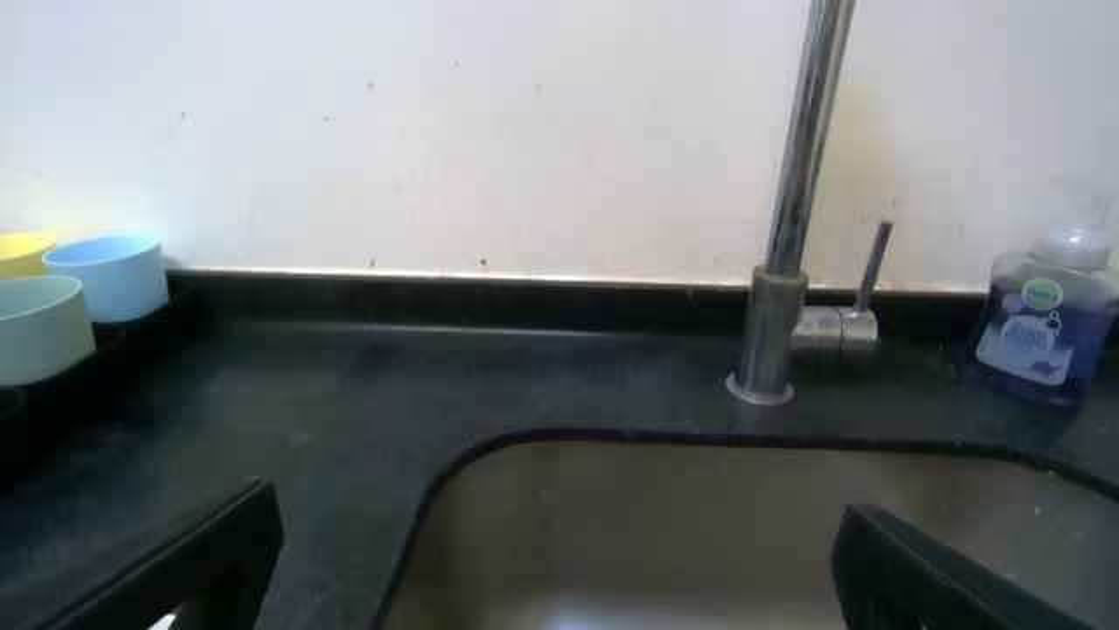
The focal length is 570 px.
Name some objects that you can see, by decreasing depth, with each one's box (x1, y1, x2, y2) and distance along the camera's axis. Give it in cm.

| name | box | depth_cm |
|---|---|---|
| light blue cup | [42, 236, 170, 322] | 43.6 |
| purple soap bottle | [962, 226, 1119, 406] | 40.1 |
| metal faucet | [727, 0, 892, 404] | 38.6 |
| sink basin | [383, 443, 1119, 630] | 37.4 |
| light green cup | [0, 276, 96, 385] | 35.9 |
| black tray | [0, 284, 205, 486] | 34.3 |

